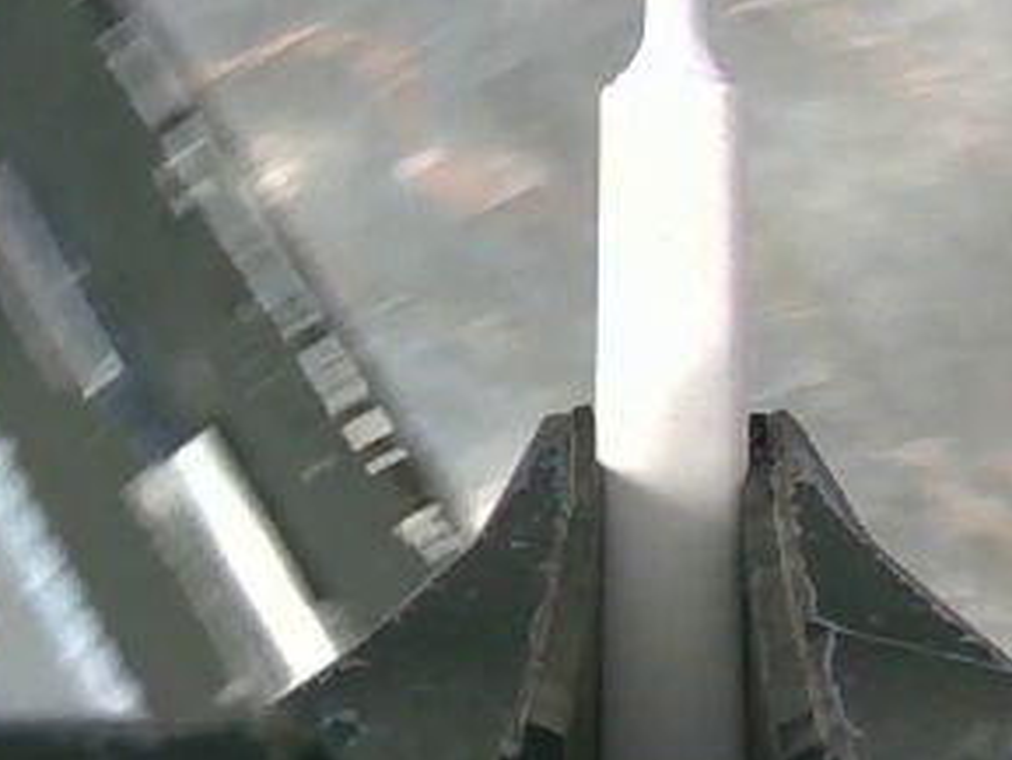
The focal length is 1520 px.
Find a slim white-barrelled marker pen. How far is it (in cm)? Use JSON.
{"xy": [670, 204], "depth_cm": 13.0}
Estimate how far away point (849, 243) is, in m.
0.275
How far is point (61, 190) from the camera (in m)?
0.386
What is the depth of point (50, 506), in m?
0.397
